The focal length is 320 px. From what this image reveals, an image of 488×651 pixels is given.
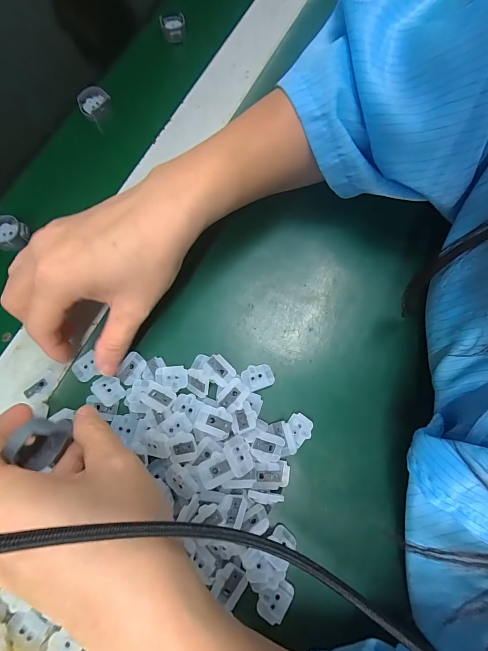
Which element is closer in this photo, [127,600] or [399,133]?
[127,600]

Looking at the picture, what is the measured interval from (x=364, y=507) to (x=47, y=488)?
18.4 cm

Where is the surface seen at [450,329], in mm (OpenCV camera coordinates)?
(121, 2, 187)

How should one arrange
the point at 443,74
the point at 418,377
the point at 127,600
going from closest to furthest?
the point at 127,600 < the point at 443,74 < the point at 418,377

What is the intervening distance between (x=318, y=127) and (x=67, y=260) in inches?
6.72

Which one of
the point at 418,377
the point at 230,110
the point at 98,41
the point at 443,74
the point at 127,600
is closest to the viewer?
the point at 127,600

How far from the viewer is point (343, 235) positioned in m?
0.263

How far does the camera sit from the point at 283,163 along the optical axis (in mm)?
206

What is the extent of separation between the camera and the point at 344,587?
0.505 feet

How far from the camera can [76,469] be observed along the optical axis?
152 mm

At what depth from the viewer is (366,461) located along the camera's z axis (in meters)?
0.217

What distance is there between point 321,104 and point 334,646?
1.023 feet

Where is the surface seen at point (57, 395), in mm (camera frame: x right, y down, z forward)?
(-130, 49, 223)

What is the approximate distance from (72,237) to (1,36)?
4.569 feet

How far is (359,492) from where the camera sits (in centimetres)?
21.1

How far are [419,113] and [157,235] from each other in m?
0.165

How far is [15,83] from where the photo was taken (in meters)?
1.140

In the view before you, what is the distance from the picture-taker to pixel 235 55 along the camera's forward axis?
311 mm

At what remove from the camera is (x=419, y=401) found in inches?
8.84

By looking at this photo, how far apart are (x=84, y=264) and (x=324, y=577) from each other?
198 mm

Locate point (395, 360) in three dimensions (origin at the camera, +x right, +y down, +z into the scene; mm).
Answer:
(110, 25, 231)

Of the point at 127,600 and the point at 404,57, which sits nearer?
the point at 127,600

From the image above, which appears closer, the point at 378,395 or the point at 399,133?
the point at 399,133
